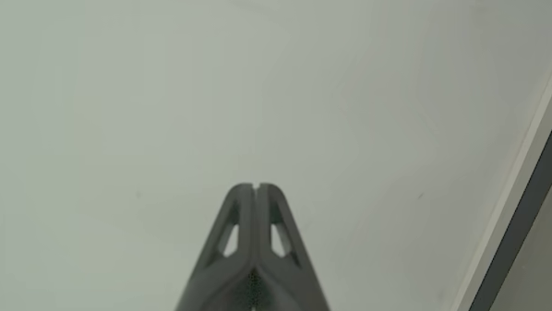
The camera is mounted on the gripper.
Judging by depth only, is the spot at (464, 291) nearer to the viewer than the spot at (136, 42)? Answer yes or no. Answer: no
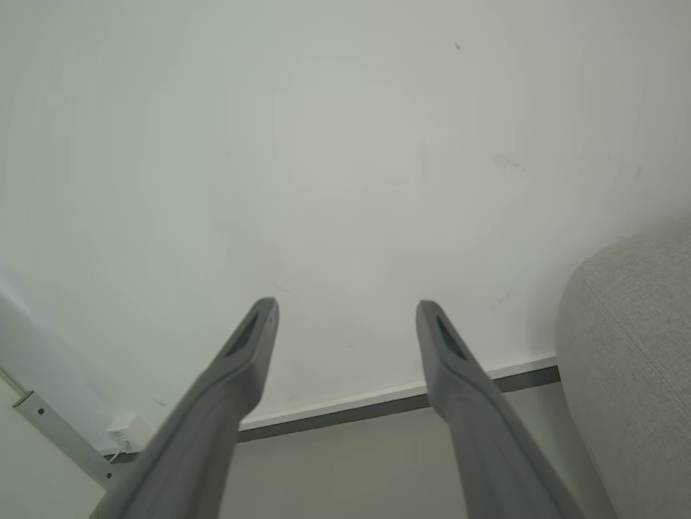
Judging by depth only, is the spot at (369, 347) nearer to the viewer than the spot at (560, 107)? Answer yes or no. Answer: no
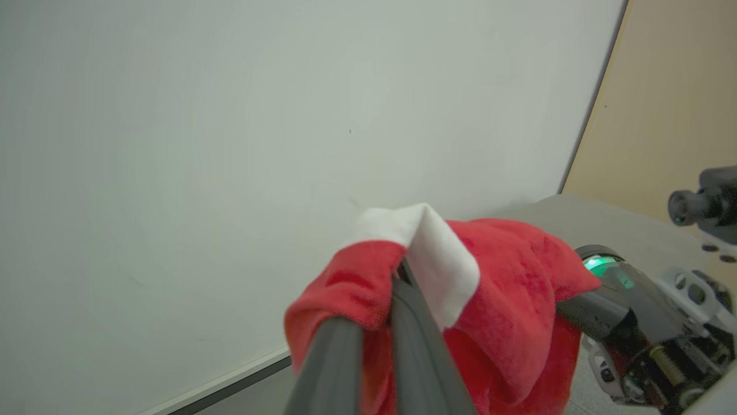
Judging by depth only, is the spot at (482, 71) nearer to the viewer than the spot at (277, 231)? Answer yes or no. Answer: no
